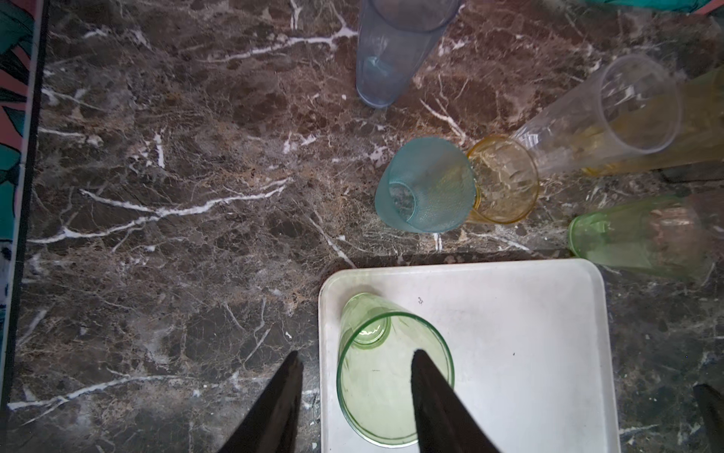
- Is it false that the tray at column 519, row 316 sits left of the photo's centre?
- yes
- Reading the photo right to left like a line of Arabic text, do you come to the tray at column 519, row 316 after or before the photo's centre?
- before
